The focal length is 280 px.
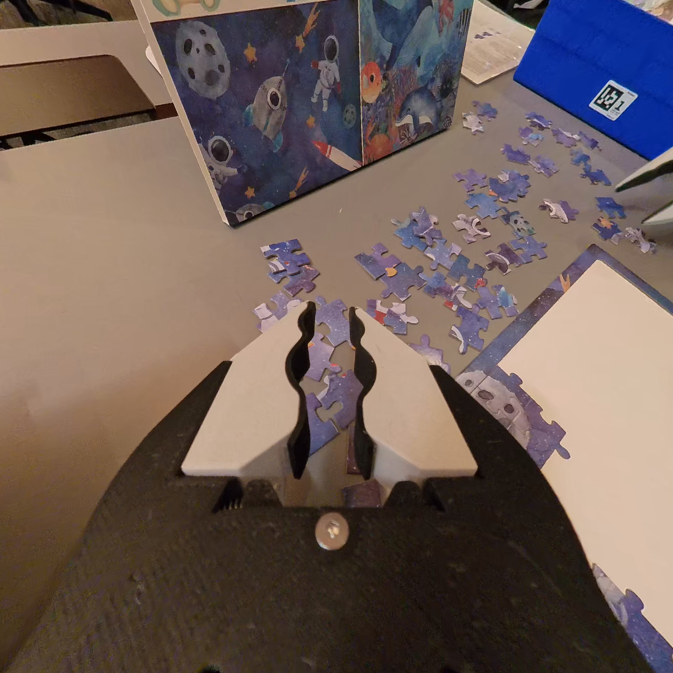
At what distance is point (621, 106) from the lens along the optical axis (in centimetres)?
37.6

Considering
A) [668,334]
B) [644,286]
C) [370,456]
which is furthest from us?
[644,286]

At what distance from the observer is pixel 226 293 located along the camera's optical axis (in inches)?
8.07

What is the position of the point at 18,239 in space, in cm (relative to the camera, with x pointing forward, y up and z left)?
(19.6, 6.6, 21.8)

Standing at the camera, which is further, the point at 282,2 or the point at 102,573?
the point at 282,2

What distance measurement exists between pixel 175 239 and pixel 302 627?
0.792 ft

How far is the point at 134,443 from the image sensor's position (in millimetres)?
157

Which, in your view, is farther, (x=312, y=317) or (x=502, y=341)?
(x=502, y=341)

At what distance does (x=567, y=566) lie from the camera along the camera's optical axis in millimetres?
49

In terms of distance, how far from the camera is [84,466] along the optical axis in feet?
0.49

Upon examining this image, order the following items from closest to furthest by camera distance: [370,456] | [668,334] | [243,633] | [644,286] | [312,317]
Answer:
[243,633] → [370,456] → [312,317] → [668,334] → [644,286]

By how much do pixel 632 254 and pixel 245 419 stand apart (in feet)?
1.37

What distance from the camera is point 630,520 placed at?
183 mm

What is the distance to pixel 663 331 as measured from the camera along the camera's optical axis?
0.26 meters

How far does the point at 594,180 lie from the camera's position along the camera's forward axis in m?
0.35

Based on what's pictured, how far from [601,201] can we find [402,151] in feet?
0.79

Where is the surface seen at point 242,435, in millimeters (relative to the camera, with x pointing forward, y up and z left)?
(71, -25, 24)

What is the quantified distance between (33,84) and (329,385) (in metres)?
0.39

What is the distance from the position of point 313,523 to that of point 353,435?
0.430ft

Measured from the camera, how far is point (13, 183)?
21.3 centimetres

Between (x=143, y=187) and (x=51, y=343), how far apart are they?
0.460ft

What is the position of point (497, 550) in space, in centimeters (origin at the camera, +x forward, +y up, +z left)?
(4.8, -3.6, -2.7)

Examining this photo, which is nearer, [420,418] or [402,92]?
[420,418]
